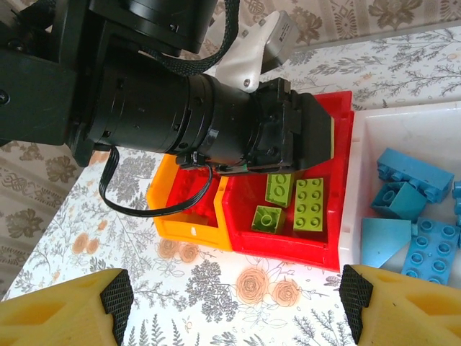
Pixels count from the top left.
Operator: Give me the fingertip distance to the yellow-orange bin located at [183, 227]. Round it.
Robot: 28 centimeters
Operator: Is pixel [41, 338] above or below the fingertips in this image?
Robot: below
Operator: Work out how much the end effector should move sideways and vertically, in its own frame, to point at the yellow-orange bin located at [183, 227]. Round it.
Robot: 6 centimeters left, 15 centimeters down
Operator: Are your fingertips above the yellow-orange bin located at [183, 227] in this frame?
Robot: no
